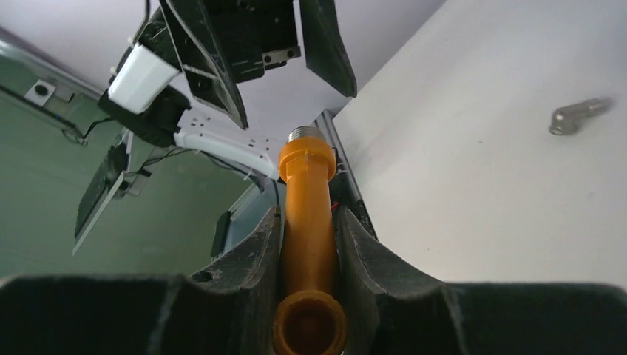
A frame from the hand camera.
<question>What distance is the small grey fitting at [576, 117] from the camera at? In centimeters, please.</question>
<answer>37.2 cm</answer>
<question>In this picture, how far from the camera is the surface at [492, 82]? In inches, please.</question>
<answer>19.5 in</answer>
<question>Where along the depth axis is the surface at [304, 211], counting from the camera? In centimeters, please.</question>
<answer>11.8 cm</answer>
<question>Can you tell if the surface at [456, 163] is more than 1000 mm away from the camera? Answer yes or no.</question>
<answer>No</answer>
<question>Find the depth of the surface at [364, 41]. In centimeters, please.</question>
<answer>78.5 cm</answer>
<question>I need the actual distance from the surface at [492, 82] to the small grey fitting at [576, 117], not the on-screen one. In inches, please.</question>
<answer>5.9 in</answer>
